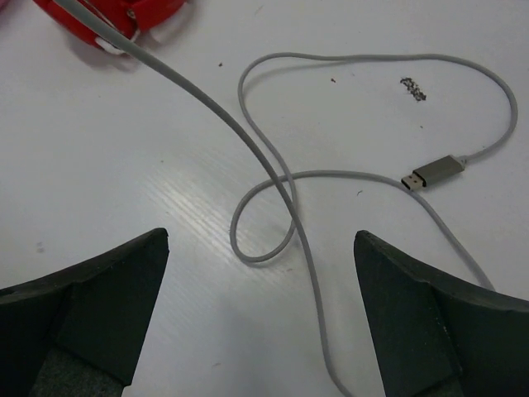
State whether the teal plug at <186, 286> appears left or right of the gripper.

I don't see a teal plug.

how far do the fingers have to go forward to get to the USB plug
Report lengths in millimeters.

It's 97mm.

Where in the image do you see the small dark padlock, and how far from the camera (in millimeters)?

There isn't a small dark padlock in this view.

